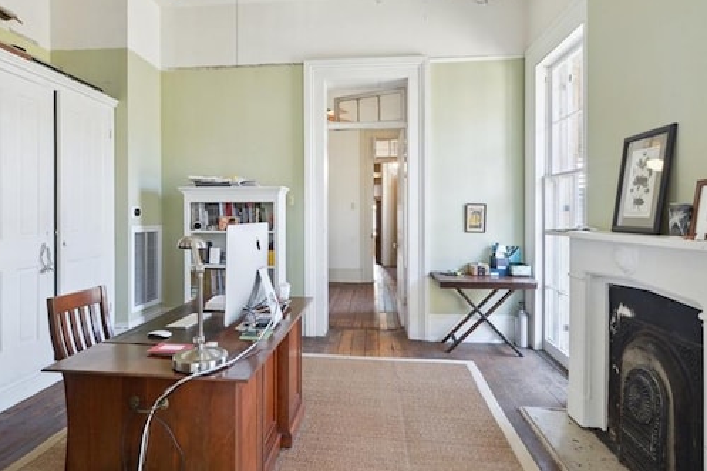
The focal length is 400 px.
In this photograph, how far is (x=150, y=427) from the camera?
1466mm

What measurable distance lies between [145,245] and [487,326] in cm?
367

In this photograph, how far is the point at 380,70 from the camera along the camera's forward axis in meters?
4.10

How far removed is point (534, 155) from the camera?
393 centimetres

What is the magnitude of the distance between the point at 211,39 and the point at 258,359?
392 cm

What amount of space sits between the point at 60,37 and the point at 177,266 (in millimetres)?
2566

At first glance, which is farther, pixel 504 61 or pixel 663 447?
pixel 504 61

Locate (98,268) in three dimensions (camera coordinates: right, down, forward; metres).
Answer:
(-2.32, 0.29, 3.47)

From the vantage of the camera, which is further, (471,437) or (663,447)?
(471,437)

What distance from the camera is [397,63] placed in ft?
13.4

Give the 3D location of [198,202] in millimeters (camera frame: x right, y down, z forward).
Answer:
(-1637, -347, 4050)

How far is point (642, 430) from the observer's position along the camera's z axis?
211 centimetres

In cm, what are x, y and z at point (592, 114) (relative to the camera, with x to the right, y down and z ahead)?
(158, -81, 271)

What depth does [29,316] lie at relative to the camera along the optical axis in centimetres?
276

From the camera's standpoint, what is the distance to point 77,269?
10.5 ft

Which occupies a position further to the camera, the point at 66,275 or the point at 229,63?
the point at 229,63

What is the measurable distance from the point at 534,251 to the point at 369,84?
244 cm

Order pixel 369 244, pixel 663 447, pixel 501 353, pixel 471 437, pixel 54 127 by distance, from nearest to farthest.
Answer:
pixel 663 447
pixel 471 437
pixel 54 127
pixel 501 353
pixel 369 244

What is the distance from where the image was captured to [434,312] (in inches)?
169

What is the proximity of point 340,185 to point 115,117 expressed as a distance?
4.28 meters

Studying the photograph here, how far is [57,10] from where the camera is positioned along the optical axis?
3611mm

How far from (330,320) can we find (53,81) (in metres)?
3.67

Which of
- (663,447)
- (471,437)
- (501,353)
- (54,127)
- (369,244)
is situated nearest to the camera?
(663,447)
